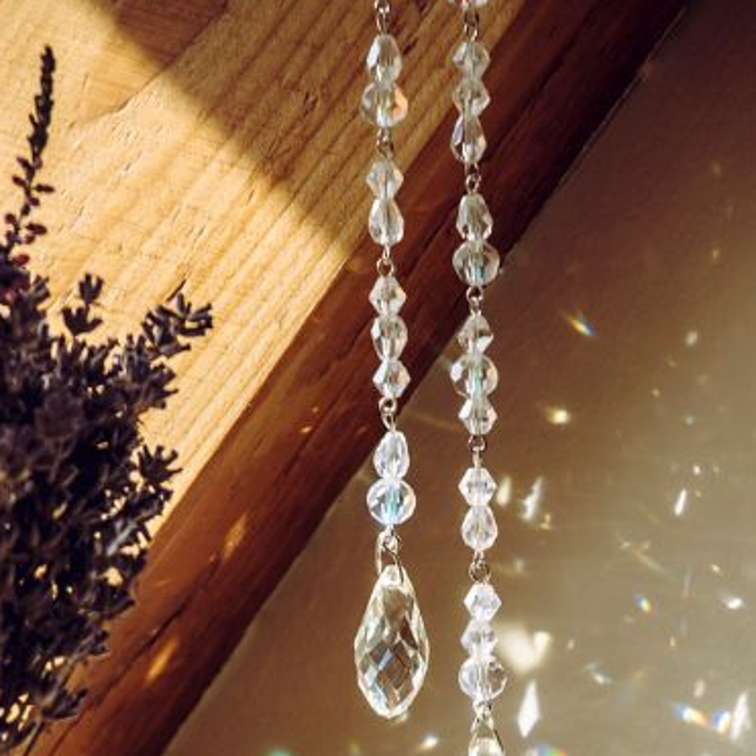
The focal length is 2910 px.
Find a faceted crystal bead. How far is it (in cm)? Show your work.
Location: (390, 644)
Opposite edges: (390, 718), (394, 563)
Apparent span = sqrt((394 - 390)^2 + (718 - 563)^2) = 155 px
Actual span: about 2.8 cm
Depth = focal length * actual span / apparent span = 2910 * 2.8 / 155 = 52.6 cm
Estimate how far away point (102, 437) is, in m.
0.502
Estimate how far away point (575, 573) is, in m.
0.600
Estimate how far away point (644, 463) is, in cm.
59.4
